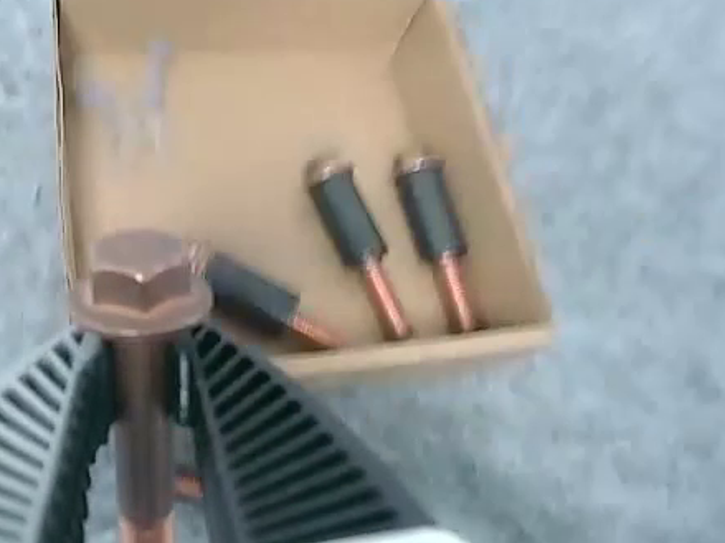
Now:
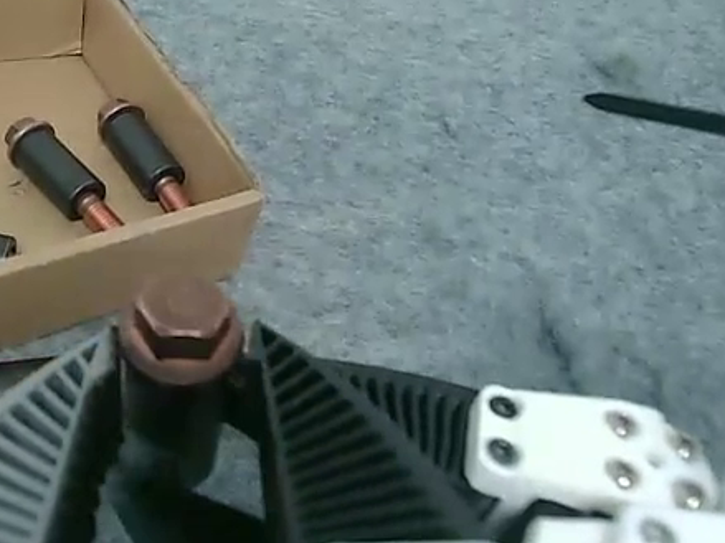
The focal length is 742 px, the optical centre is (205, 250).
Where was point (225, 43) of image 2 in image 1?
[542, 67]
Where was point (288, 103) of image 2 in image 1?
[591, 165]
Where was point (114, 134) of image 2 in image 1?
[408, 184]
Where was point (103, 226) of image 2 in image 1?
[378, 303]
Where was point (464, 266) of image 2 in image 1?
[719, 422]
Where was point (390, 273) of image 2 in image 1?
[641, 407]
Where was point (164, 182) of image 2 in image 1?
[446, 262]
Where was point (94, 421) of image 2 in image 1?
on the gripper
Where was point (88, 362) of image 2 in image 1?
on the gripper
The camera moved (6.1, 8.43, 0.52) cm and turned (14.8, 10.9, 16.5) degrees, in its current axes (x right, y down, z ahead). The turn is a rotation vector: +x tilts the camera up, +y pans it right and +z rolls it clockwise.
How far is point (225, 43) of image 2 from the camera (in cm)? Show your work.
Same point in image 1: (542, 67)
Lens distortion: small
Corrected for the turn = (542, 67) rotated by (-14.8, -10.9, -16.5) degrees = (343, 205)
Parallax in y = 205 - 43 = 162 px
Pixels from centre = 205 - 250 = -45 px
Depth = (focal length · move down - pixels from centre · move ahead) / parallax = (742 · 8.43 - (-45) · 0.52) / 162 = (6255.06 - (-23.4)) / 162 = 6278.46 / 162 = 38.8 cm
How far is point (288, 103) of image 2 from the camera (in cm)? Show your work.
Same point in image 1: (591, 165)
Lens distortion: small
Corrected for the turn = (591, 165) rotated by (-14.8, -10.9, -16.5) degrees = (414, 276)
Parallax in y = 276 - 103 = 173 px
Pixels from centre = 276 - 250 = 26 px
Depth = (focal length · move down - pixels from centre · move ahead) / parallax = (742 · 8.43 - 26 · 0.52) / 173 = (6255.06 - 13.52) / 173 = 6241.54 / 173 = 36.1 cm
